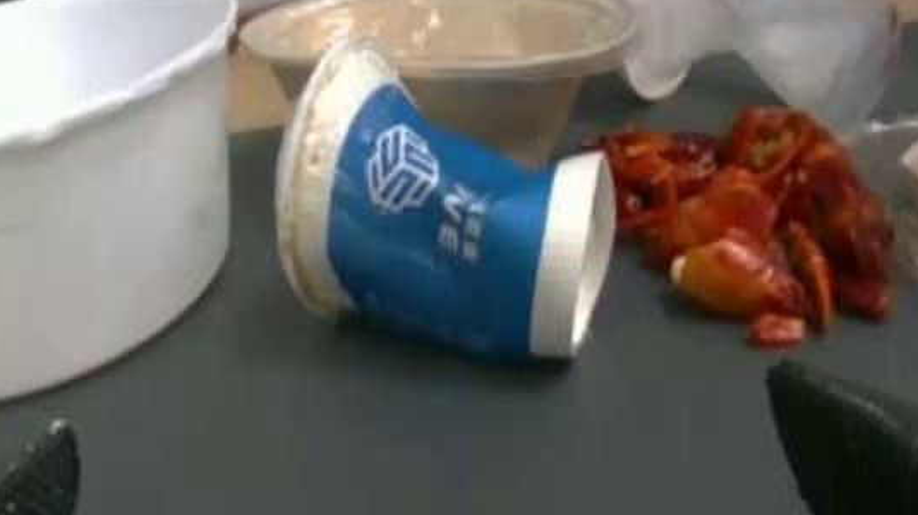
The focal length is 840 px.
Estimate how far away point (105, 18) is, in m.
0.488
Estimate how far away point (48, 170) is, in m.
0.311
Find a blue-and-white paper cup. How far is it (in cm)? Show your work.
Location: (414, 229)
Edge pixels: (279, 157), (607, 266)
Apparent size = √((607 - 279)² + (266 - 157)²) = 346 px
True size ≈ 12.9 cm
Distance from the camera = focal length · true size / apparent size = 840 · 12.9 / 346 = 31.3 cm
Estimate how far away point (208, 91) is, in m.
0.363
